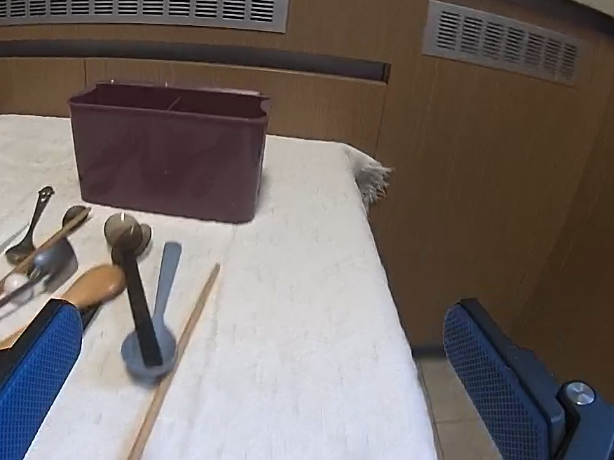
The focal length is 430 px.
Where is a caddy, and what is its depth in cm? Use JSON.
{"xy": [170, 159], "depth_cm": 37.6}
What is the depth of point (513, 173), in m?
0.623
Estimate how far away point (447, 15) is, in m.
0.528
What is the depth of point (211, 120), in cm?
35.4
